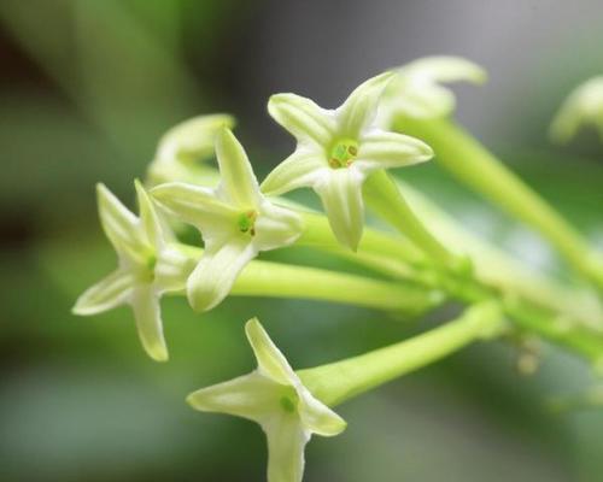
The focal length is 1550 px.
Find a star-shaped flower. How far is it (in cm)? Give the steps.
Pixel: (228, 223)
Edge pixels: (221, 300), (230, 131)
Span in pixels = √((230 − 221)² + (300 − 131)²) = 169 px
Physical span ≈ 1.1 cm
Distance from the camera = focal length × physical span / span in pixels = 1550 × 1.1 / 169 = 10.1 cm
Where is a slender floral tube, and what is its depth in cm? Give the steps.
Pixel: (327, 286)
Edge pixels: (180, 250), (440, 303)
Span in pixels = √((440 − 180)² + (303 − 250)²) = 265 px
Physical span ≈ 2.0 cm
Distance from the camera = focal length × physical span / span in pixels = 1550 × 2.0 / 265 = 11.7 cm
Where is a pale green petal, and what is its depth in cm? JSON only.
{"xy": [239, 397], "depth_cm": 10.4}
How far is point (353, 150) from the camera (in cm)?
10.3
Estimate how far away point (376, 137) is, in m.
0.10
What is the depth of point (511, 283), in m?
0.13
